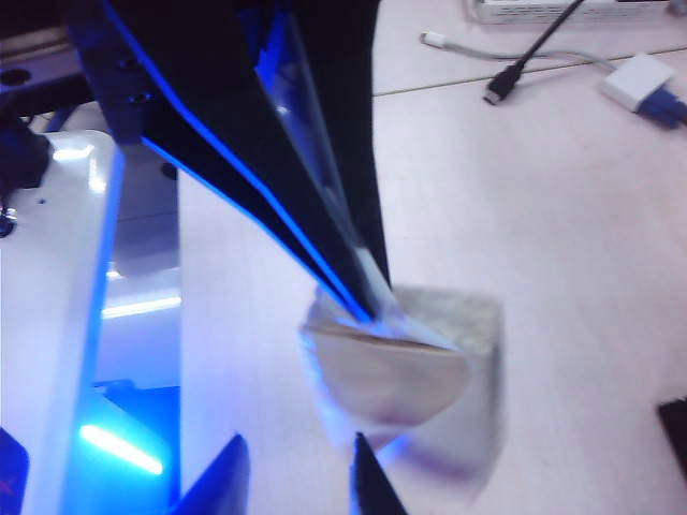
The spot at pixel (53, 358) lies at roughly 0.364 metres from the camera.
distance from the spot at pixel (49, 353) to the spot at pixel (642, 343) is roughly 0.435 metres
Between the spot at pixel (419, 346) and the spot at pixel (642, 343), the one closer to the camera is the spot at pixel (419, 346).
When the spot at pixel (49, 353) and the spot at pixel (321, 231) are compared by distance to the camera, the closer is the spot at pixel (321, 231).
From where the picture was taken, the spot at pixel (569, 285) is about 0.376 metres away.
